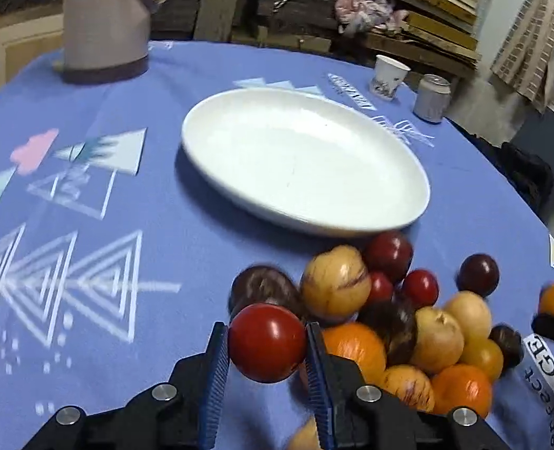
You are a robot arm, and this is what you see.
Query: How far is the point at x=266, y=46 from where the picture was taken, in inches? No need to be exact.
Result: 54 inches
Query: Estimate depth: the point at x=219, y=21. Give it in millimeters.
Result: 1267 millimeters
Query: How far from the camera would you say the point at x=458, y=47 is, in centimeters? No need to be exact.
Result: 136 centimeters
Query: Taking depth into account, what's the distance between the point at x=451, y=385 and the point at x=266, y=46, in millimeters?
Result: 1538 millimeters
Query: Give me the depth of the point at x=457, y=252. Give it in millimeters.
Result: 302 millimeters
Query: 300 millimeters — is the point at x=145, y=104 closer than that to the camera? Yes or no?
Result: no
